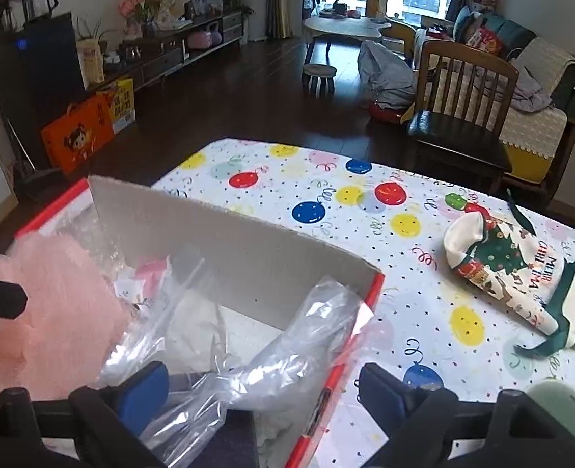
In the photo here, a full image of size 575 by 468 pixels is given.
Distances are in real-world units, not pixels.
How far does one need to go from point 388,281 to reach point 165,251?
218mm

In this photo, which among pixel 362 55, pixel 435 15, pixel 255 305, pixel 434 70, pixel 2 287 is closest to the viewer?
pixel 2 287

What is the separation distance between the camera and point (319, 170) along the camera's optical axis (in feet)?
1.726

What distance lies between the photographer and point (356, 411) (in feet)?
0.878

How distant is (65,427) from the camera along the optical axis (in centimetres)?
7.2

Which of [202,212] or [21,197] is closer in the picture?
[202,212]

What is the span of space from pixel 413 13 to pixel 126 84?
3597mm

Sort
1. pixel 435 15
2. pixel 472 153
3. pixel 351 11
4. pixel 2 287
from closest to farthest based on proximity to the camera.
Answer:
pixel 2 287 → pixel 472 153 → pixel 351 11 → pixel 435 15

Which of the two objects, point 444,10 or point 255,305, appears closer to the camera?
point 255,305

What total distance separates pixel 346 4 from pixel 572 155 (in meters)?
2.796

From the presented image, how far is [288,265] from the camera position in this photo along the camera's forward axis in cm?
27.5

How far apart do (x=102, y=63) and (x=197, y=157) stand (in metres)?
2.109

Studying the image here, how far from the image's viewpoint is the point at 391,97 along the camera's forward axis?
7.275 feet

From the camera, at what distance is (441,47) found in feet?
4.607

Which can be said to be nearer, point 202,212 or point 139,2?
point 202,212

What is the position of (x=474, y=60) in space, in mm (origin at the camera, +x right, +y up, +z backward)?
(806, 768, -1376)

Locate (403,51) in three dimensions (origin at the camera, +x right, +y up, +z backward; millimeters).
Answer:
(1300, 2069, -3791)

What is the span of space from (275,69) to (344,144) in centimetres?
152.1

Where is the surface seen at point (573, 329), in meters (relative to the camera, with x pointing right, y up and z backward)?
(0.306, -0.088, -0.309)

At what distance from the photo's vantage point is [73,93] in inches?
73.05

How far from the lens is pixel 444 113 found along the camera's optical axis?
157.8cm

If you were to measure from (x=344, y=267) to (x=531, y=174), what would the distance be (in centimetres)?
183.2

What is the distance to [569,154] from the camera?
1.505 m
